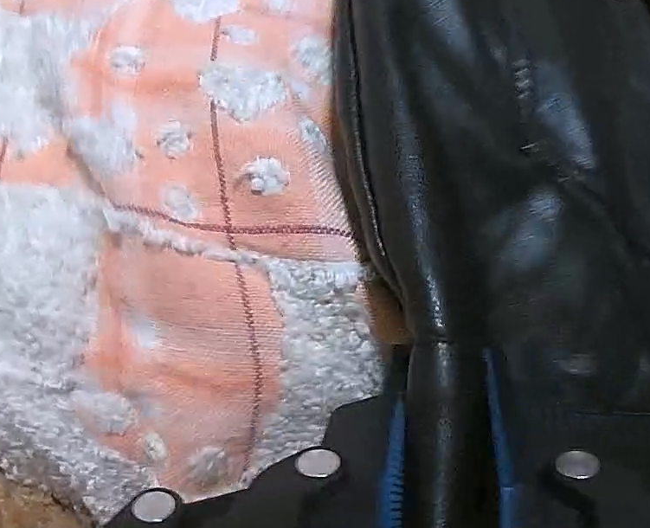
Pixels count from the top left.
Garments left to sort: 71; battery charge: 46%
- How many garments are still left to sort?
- 71 garments
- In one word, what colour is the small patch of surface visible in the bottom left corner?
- Brown
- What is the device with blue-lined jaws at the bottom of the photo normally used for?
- It is used for gripping and picking up objects.
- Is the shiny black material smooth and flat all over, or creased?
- Creased, with folds
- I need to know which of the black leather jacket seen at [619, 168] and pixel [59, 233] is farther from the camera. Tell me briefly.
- the black leather jacket seen at [619, 168]
